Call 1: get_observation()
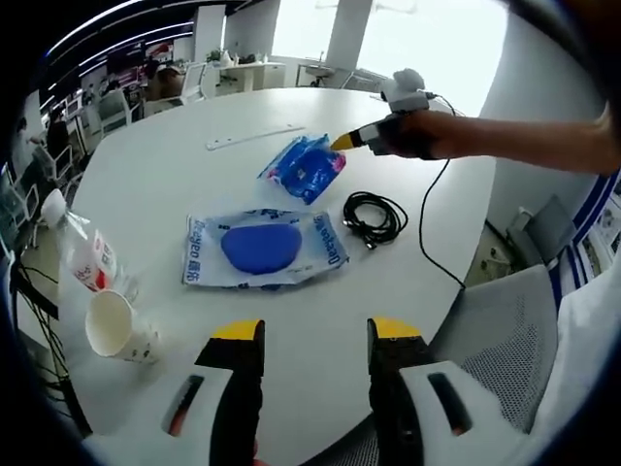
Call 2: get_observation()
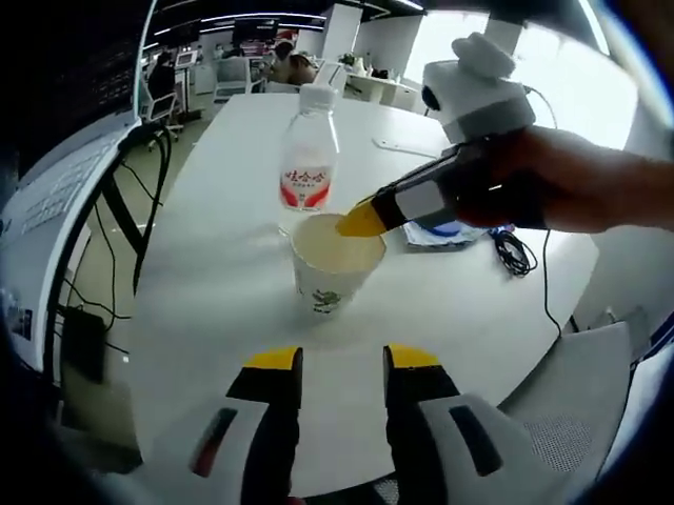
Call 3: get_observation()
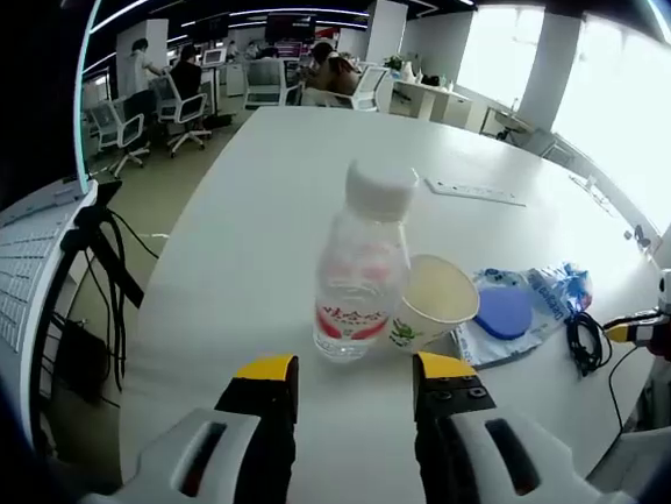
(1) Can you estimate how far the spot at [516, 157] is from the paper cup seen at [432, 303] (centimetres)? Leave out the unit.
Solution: 101.4
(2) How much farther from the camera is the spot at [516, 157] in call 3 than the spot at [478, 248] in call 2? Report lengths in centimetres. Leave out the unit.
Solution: 45.4
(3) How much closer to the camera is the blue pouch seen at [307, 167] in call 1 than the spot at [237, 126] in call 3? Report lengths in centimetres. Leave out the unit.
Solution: 238.6
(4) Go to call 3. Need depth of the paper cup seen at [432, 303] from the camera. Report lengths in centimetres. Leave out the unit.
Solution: 20.6
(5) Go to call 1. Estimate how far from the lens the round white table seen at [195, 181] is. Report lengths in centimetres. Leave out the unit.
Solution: 33.5
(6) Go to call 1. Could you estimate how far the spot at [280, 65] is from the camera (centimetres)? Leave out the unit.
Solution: 248.8
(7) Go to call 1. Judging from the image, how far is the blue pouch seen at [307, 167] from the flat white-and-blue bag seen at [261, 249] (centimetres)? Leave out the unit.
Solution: 15.0
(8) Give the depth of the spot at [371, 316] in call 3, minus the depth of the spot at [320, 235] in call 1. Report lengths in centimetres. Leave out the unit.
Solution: -15.0
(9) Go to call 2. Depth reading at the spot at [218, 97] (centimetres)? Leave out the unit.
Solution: 171.2
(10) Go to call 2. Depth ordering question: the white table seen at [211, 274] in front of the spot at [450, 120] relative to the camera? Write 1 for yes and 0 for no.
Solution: 0
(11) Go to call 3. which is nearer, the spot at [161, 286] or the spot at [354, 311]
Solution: spot at [354, 311]
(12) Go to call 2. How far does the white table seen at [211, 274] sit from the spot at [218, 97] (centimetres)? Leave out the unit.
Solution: 259.5
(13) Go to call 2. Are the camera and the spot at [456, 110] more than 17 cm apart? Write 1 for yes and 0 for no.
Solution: 0
